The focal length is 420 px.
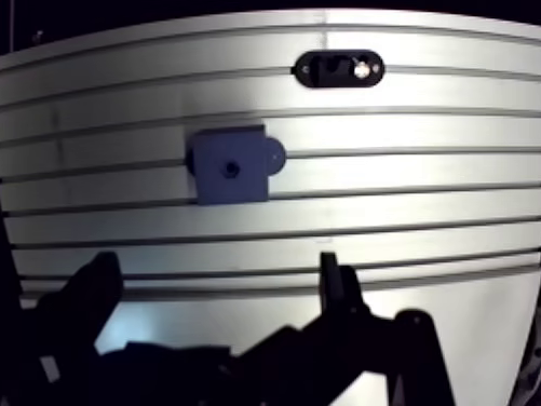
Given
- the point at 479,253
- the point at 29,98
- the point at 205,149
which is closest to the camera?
the point at 205,149

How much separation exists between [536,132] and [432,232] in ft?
0.67

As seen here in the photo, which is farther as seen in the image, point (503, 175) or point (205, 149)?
point (503, 175)

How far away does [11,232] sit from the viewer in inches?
20.61

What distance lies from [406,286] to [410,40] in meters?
0.32

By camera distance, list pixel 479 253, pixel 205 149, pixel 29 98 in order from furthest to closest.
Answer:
pixel 479 253, pixel 29 98, pixel 205 149

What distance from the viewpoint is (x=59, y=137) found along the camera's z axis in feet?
1.60

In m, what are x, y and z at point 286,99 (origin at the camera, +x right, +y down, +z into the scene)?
(0.018, -0.120, 0.472)

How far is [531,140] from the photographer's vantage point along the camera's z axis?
1.563 feet

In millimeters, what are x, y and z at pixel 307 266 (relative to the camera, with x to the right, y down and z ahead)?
(47, 81, 526)

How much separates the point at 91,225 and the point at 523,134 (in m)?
0.59

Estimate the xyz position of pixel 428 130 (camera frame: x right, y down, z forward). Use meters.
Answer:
(0.193, -0.091, 0.478)

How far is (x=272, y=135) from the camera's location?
484 mm

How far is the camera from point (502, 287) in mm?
523

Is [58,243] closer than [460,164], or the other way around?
[460,164]

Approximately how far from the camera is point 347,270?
0.15 m

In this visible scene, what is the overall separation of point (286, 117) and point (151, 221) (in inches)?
8.42

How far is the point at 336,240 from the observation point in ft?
1.70

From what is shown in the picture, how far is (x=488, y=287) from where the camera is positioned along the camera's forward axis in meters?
0.52

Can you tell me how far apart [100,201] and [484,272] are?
53.4 centimetres

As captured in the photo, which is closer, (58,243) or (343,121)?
(343,121)

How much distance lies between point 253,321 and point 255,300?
31 millimetres

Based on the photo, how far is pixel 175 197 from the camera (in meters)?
0.51
